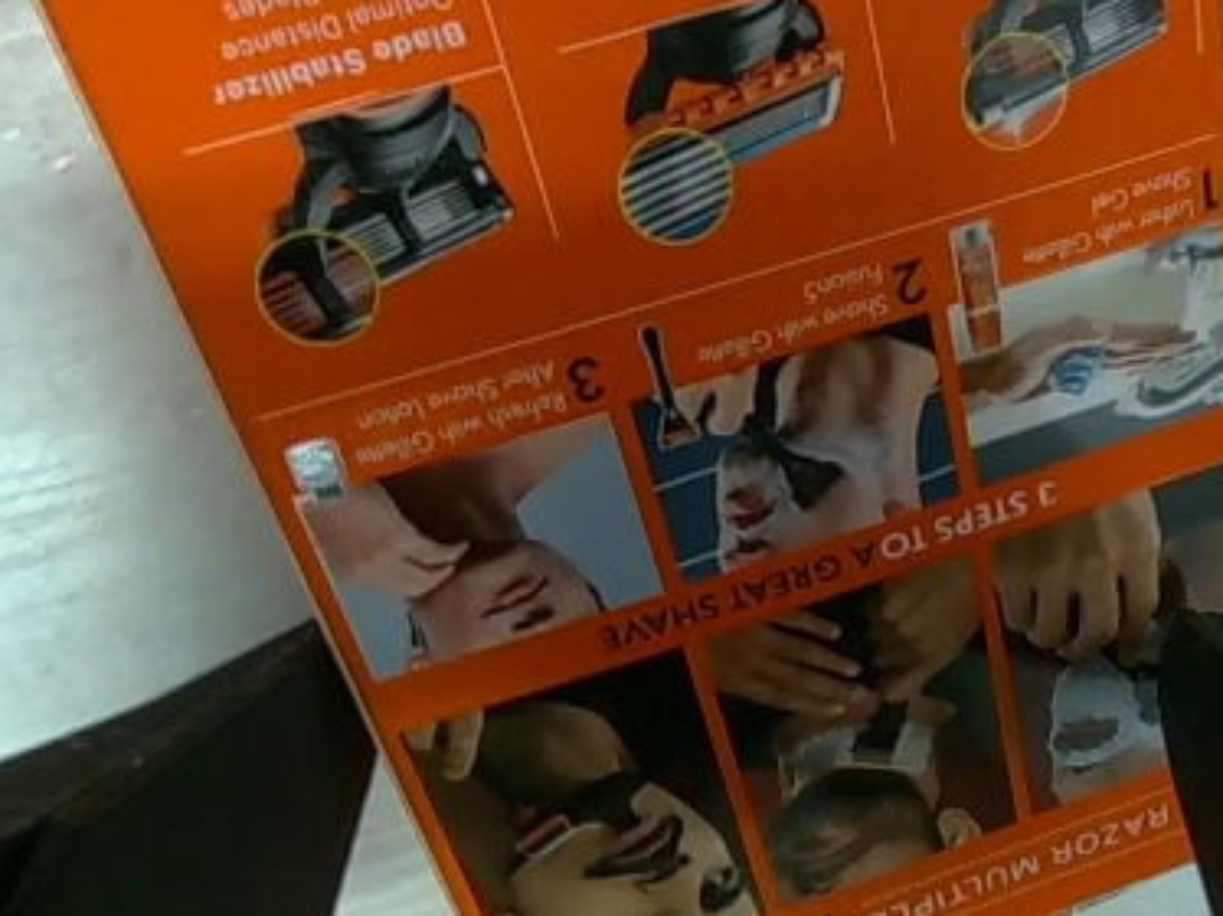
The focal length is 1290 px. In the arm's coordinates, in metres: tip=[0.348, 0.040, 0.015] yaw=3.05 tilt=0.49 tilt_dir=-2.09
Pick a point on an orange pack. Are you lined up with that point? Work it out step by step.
Orange pack: pixel (658, 103)
Spot straight below the gripper: (746, 619)
Error right in the image ≈ -0.011 m
Error up in the image ≈ 0.061 m
Image right, in the arm's axes = (cos(yaw), sin(yaw)) = (cos(3.05), sin(3.05)) = (-0.996, 0.091)
Image up, in the arm's axes = (-sin(yaw), cos(yaw)) = (-0.091, -0.996)
Move = error right * image right + error up * image up = -0.011 * (-0.996, 0.091) + 0.061 * (-0.091, -0.996) = (0.005, -0.062) m
New position = tip + move = (0.348, 0.040) + (0.005, -0.062) = (0.353, -0.022) m
Length of the move = sqrt(0.005^2 + (-0.062)^2) = 0.062 m
Lined up (within 0.02 m)? 0.062 >= 0.02, so no
